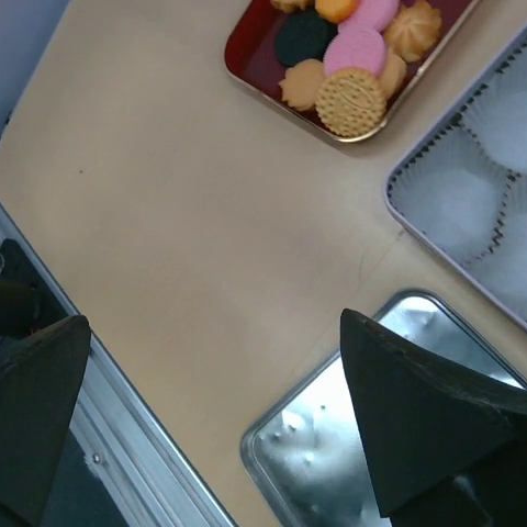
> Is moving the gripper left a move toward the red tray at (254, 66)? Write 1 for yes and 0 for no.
0
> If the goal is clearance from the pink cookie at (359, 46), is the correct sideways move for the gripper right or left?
Left.
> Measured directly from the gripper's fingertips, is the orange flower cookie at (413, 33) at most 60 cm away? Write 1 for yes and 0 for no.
1
